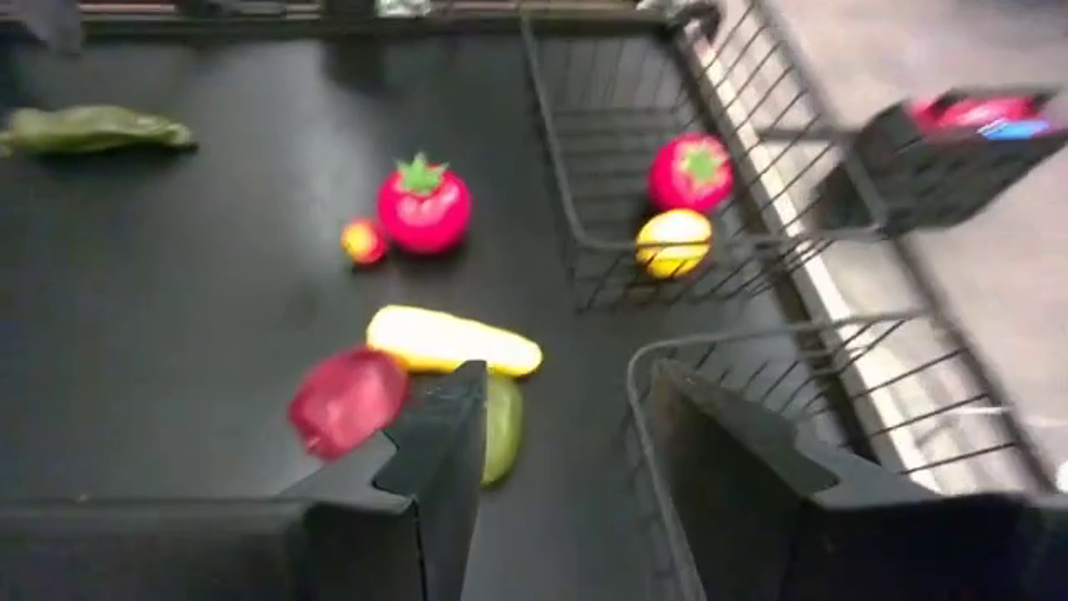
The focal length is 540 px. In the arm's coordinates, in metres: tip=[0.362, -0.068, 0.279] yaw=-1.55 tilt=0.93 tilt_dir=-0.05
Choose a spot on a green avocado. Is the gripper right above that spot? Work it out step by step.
Green avocado: at (503, 389)
Spot straight below the gripper: (508, 561)
Offset right in the picture ≈ -0.008 m
Offset up in the picture ≈ 0.096 m
Picture right, in the arm's axes = (cos(yaw), sin(yaw)) = (cos(-1.55), sin(-1.55)) = (0.021, -1.000)
Picture up, in the arm's axes = (-sin(yaw), cos(yaw)) = (1.000, 0.021)
Move = offset right × picture right + offset up × picture up = -0.008 × (0.021, -1.000) + 0.096 × (1.000, 0.021) = (0.096, 0.010) m
Target = tip + move = (0.362, -0.068) + (0.096, 0.010) = (0.458, -0.058) m
Length of the move = √(0.096² + 0.010²) = 0.097 m
Lined up (within 0.02 m)? 0.097 ≥ 0.02, so no
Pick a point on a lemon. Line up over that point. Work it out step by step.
Lemon: at (680, 227)
Spot straight below the gripper: (508, 561)
Offset right in the picture ≈ 0.129 m
Offset up in the picture ≈ 0.238 m
Picture right, in the arm's axes = (cos(yaw), sin(yaw)) = (cos(-1.55), sin(-1.55)) = (0.021, -1.000)
Picture up, in the arm's axes = (-sin(yaw), cos(yaw)) = (1.000, 0.021)
Move = offset right × picture right + offset up × picture up = 0.129 × (0.021, -1.000) + 0.238 × (1.000, 0.021) = (0.241, -0.124) m
Target = tip + move = (0.362, -0.068) + (0.241, -0.124) = (0.603, -0.192) m
Length of the move = √(0.241² + (-0.124)²) = 0.271 m
Lined up before the move (within 0.02 m)? 0.271 ≥ 0.02, so no
